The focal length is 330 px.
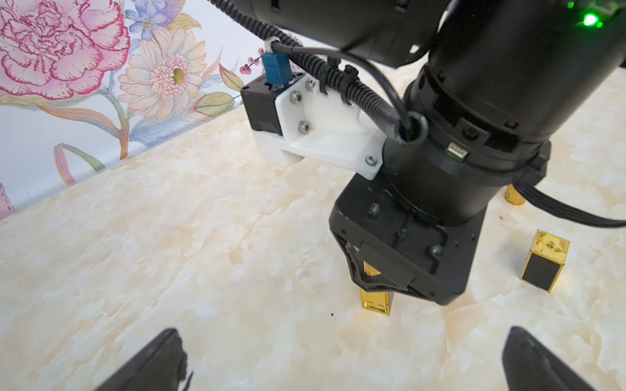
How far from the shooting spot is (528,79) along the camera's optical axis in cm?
8.8

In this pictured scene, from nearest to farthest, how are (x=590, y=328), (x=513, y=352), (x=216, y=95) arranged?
(x=513, y=352) → (x=590, y=328) → (x=216, y=95)

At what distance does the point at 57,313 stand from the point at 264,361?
20.8cm

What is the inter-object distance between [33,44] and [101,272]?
27.5cm

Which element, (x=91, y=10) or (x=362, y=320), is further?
(x=91, y=10)

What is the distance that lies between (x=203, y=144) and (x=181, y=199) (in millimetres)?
103

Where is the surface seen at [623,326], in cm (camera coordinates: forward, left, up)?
(22.4, -22.4, -8.8)

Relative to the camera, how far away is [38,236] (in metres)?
0.41

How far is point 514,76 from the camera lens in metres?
0.09

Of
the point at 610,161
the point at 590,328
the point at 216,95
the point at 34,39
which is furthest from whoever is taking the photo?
the point at 216,95

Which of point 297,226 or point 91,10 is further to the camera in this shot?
point 91,10

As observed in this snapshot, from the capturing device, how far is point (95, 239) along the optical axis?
39.3 centimetres

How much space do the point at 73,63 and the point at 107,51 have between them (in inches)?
1.61

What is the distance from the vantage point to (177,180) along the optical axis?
0.44 m

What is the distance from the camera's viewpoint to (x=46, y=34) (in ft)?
1.35

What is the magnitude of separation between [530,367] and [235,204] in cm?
34.0

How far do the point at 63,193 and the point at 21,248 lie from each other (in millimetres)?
82

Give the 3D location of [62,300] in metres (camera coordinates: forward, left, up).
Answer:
(0.344, 0.233, -0.090)

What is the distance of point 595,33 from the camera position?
0.245 ft

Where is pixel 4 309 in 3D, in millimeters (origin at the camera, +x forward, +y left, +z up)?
(351, 287, -98)

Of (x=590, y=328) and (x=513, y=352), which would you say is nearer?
(x=513, y=352)

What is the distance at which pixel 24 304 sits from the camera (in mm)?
350

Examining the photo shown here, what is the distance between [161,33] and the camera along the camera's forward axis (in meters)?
0.47
